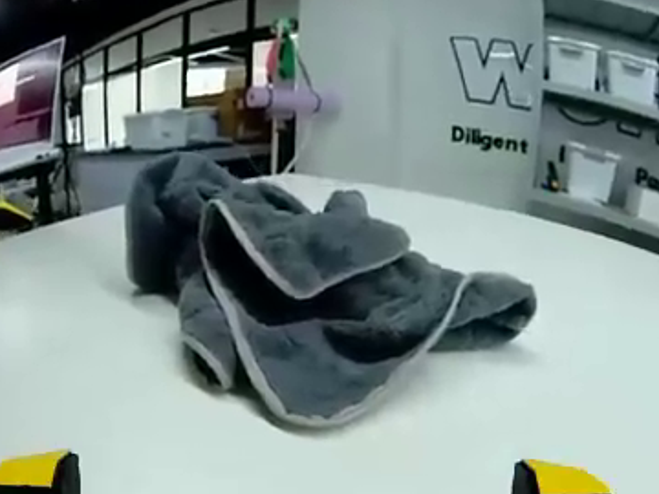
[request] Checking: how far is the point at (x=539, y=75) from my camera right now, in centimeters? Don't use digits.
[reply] One hundred fifty-three centimetres.
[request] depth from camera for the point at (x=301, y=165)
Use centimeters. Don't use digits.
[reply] Two hundred eighty-three centimetres.
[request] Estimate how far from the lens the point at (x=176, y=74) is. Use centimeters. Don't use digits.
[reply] Four hundred twenty-six centimetres.
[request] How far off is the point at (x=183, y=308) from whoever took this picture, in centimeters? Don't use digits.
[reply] Twenty-five centimetres.
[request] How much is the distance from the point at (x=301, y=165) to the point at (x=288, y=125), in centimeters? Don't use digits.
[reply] Thirty-two centimetres.
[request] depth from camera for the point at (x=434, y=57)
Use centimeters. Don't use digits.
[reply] Two hundred thirty-three centimetres.
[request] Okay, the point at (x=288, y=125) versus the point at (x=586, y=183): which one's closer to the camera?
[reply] The point at (x=586, y=183).
